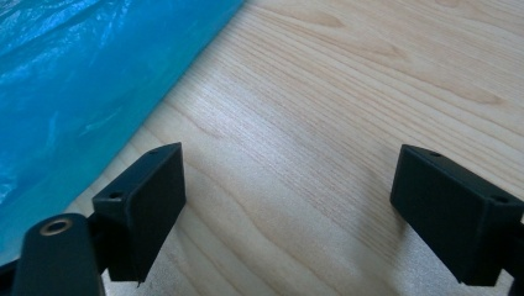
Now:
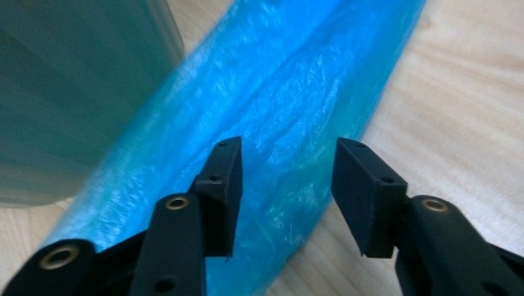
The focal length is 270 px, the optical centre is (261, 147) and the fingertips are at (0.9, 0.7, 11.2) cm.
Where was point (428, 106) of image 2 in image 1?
[252, 53]
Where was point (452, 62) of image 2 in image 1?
[281, 19]
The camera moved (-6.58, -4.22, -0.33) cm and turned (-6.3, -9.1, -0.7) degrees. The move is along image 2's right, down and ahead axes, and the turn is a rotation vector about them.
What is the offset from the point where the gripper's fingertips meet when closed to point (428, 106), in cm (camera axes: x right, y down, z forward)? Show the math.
In image 1: (252, 53)
Lens distortion: small
Corrected for the turn = (252, 53) rotated by (6.3, 9.1, 0.7) degrees = (297, 17)
Shift in x = 297 - 428 = -131 px
Pixels from centre = 297 - 261 = 36 px
Depth = (focal length · move right - pixels from centre · move ahead) / shift = (270 · (-6.58) - 36 · (-0.33)) / (-131) = (-1776.6 - (-11.88)) / (-131) = -1764.72 / (-131) = 13.5 cm
Right of the camera = (x - centre x) · depth / focal length = (428 - 261) · 13.5 / 270 = 8.3 cm
Down from the camera = (y - centre y) · depth / focal length = (106 - 147) · 13.5 / 270 = -2.0 cm
Offset = (right, down, depth) - fingertips = (8.3, -2.0, 13.5) - (0.9, 0.7, 11.2) = (7.4, -2.7, 2.3) cm
Between the fingers? no
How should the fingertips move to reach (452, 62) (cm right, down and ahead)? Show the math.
In image 1: (281, 19)
Lens distortion: small
Corrected for the turn = (281, 19) rotated by (6.3, 9.1, 0.7) degrees = (330, -23)
Shift in x = 330 - 452 = -122 px
Pixels from centre = 330 - 261 = 69 px
Depth = (focal length · move right - pixels from centre · move ahead) / shift = (270 · (-6.58) - 69 · (-0.33)) / (-122) = (-1776.6 - (-22.77)) / (-122) = -1753.83 / (-122) = 14.4 cm
Right of the camera = (x - centre x) · depth / focal length = (452 - 261) · 14.4 / 270 = 10.2 cm
Down from the camera = (y - centre y) · depth / focal length = (62 - 147) · 14.4 / 270 = -4.5 cm
Offset = (right, down, depth) - fingertips = (10.2, -4.5, 14.4) - (0.9, 0.7, 11.2) = (9.3, -5.2, 3.2) cm
Between the fingers? no
